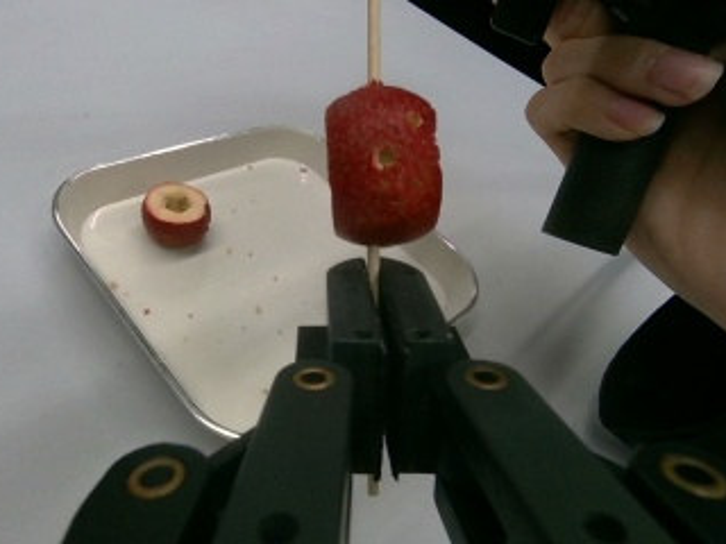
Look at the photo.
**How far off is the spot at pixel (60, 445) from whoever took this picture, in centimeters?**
14.7 centimeters

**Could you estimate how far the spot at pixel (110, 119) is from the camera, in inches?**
10.4 inches

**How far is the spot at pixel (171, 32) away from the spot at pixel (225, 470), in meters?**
0.378 meters

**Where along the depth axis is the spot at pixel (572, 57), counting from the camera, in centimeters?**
15.9 centimeters

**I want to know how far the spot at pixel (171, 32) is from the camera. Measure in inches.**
14.0 inches

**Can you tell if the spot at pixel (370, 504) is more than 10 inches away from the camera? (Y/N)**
N

